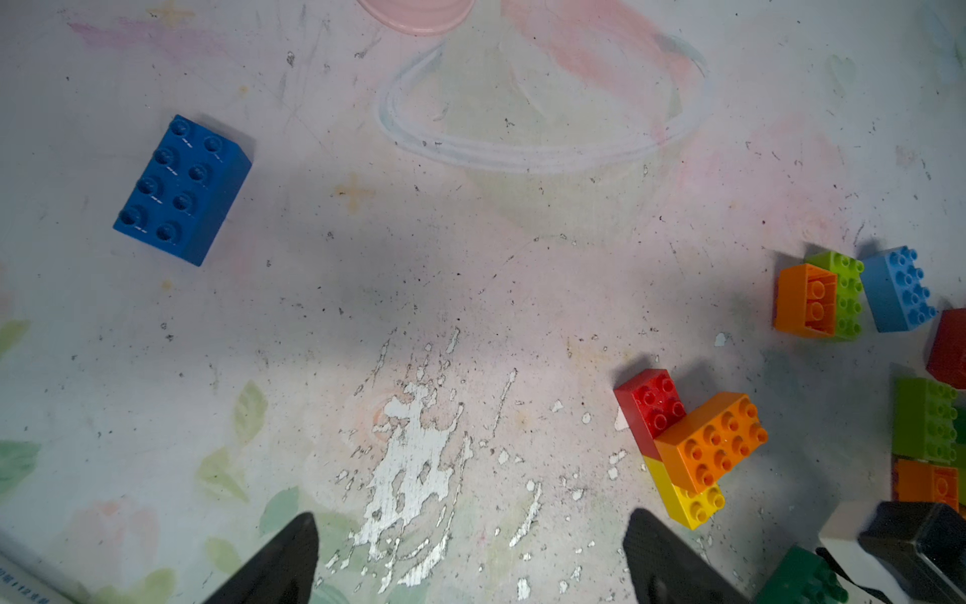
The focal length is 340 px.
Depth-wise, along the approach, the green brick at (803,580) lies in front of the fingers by 7 cm.
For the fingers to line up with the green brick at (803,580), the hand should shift 23 cm to the right.
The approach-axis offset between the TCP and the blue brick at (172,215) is 12 cm.
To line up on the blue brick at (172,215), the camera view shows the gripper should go up.
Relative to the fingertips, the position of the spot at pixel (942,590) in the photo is lower.
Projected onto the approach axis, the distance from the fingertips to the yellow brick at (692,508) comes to 8 cm.
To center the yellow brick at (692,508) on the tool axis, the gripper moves 14 cm to the right and 11 cm down.
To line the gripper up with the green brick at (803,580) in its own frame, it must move 16 cm down.
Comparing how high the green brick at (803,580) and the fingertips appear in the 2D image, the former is lower.
